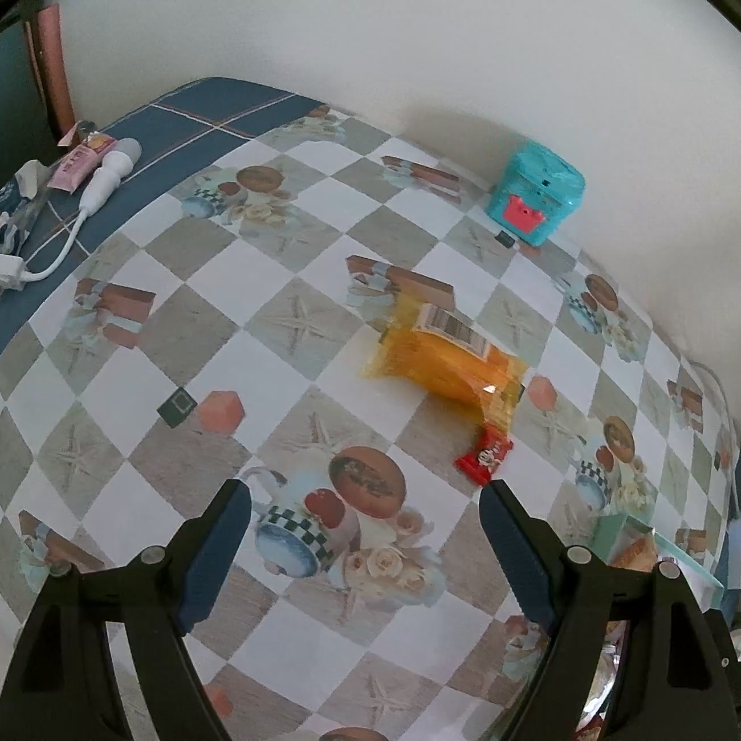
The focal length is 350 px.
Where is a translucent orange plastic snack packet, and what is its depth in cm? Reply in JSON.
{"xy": [432, 348], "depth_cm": 20.4}
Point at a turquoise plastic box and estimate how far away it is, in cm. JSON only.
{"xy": [540, 188], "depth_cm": 25.5}
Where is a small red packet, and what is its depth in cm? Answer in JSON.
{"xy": [479, 464], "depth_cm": 21.9}
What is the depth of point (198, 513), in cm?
18.9
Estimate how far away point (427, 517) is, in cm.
21.3
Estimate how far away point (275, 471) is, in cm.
20.7
